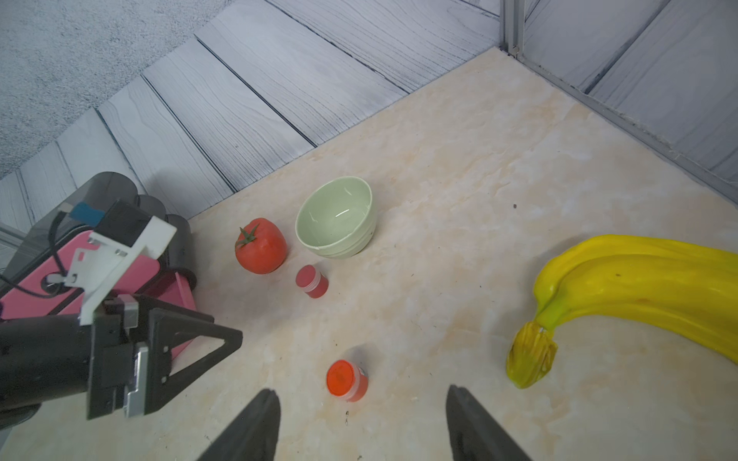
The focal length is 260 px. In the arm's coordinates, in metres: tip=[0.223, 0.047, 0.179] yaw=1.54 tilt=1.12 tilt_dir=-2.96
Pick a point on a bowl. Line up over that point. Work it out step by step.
Bowl: at (346, 244)
Going straight down, the gripper lands at: (445, 420)
Gap right in the picture ≈ -0.082 m
Gap up in the picture ≈ 0.168 m
Picture right, in the arm's axes = (cos(yaw), sin(yaw)) = (cos(1.54), sin(1.54)) = (0.031, 1.000)
Picture up, in the arm's axes = (-sin(yaw), cos(yaw)) = (-1.000, 0.031)
Move = gap right × picture right + gap up × picture up = -0.082 × (0.031, 1.000) + 0.168 × (-1.000, 0.031) = (-0.171, -0.077) m
New position = tip + move = (0.223, 0.047) + (-0.171, -0.077) = (0.052, -0.030) m
Length of the move = √((-0.171)² + (-0.077)²) = 0.188 m
Already lined up (within 0.02 m)? 0.188 ≥ 0.02, so no
